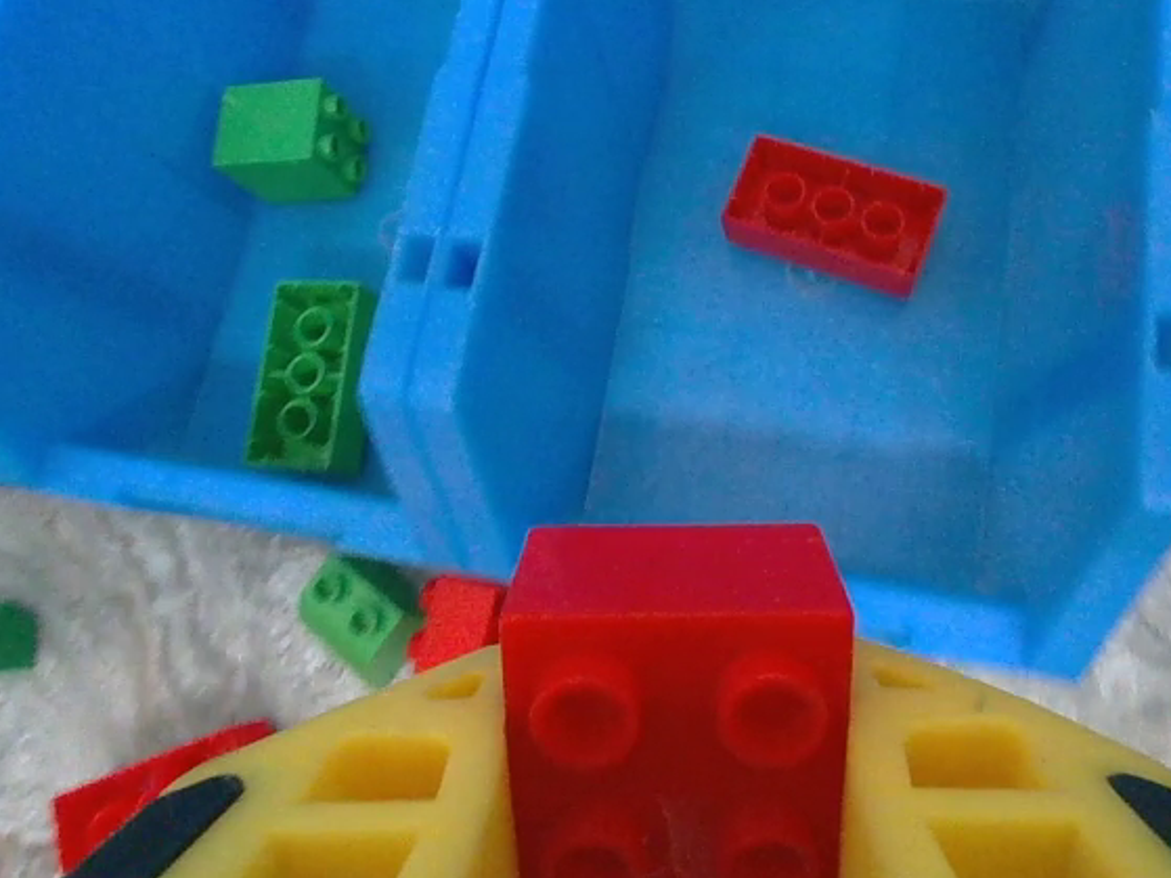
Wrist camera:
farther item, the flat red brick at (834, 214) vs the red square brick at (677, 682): flat red brick
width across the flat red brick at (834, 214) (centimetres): 3.7
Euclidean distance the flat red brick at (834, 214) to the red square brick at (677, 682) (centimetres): 21.4
